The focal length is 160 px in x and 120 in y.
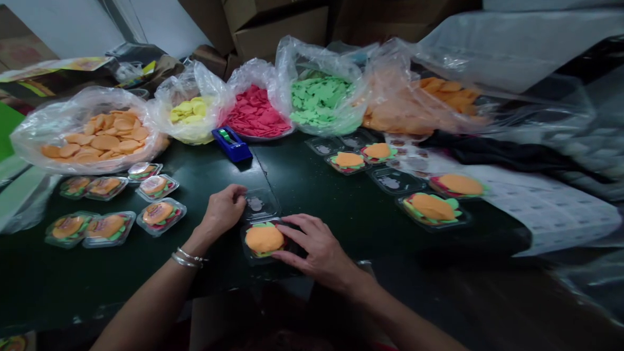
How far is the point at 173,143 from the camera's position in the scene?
44.9 centimetres

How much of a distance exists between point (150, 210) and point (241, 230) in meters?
0.20

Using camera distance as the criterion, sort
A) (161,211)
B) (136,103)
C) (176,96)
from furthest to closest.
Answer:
(176,96) > (136,103) > (161,211)

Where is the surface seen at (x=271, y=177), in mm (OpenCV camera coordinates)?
(-96, 8, 408)

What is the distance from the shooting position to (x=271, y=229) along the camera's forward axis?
28.5 cm

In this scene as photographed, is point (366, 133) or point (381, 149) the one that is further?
point (366, 133)

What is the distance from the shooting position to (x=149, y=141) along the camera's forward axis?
34.7 centimetres

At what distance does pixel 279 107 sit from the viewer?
509 mm

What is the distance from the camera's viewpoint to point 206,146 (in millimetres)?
498

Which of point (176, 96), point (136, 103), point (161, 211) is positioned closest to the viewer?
point (161, 211)

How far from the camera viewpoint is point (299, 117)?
515mm

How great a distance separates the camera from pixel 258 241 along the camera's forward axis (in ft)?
0.86

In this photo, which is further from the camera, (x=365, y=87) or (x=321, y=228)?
(x=365, y=87)

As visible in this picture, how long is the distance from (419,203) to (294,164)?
0.26 meters

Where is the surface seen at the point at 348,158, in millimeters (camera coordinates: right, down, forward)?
(79, -53, 449)

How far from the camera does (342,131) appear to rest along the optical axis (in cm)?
54.0

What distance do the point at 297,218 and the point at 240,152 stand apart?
265 millimetres

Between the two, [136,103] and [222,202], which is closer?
[222,202]

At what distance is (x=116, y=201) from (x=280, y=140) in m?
0.59

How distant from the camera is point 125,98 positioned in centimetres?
34.1

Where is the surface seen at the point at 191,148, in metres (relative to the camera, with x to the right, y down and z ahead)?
(-0.406, -0.125, 0.476)

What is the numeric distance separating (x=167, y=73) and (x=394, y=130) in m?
1.10

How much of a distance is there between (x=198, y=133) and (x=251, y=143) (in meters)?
0.17
